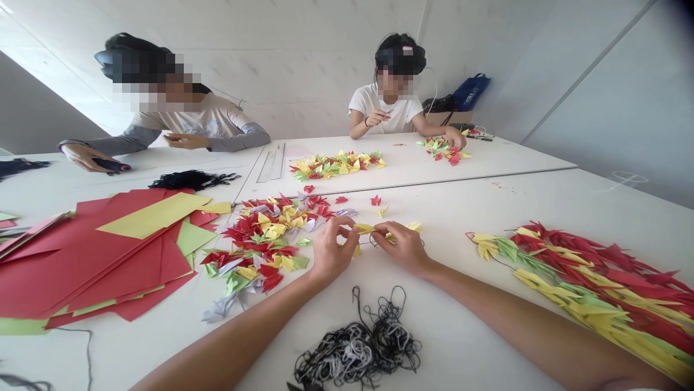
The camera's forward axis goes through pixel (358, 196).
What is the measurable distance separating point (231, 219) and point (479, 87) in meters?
2.182

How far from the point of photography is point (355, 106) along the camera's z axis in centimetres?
86.2

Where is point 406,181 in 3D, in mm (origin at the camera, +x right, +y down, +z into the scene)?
(158, -65, 561)

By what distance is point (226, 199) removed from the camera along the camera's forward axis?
0.488 m

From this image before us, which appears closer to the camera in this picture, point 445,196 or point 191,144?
point 445,196

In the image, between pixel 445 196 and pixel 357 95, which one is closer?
pixel 445 196

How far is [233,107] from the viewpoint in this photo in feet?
2.647

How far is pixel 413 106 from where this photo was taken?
0.934 meters

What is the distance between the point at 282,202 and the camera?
472 millimetres

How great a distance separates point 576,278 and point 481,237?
0.154 m

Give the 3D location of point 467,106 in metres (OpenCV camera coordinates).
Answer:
(1.058, -1.151, 1.658)

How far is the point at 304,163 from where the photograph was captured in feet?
2.085

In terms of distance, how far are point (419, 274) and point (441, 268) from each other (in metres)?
0.040

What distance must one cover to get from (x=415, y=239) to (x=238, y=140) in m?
0.877

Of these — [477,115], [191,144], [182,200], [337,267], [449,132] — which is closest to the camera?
[337,267]

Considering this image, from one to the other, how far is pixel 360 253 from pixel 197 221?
416mm

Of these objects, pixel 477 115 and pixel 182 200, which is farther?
pixel 477 115

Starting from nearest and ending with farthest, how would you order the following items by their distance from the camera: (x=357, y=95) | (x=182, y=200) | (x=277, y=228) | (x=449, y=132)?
(x=277, y=228) < (x=182, y=200) < (x=449, y=132) < (x=357, y=95)

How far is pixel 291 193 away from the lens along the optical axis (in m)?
0.491

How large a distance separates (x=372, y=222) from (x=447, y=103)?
1.992m

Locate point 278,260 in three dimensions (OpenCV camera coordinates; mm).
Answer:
(-148, 161, 320)

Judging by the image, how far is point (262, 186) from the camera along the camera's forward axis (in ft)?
1.780

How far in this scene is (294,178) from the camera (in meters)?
0.566
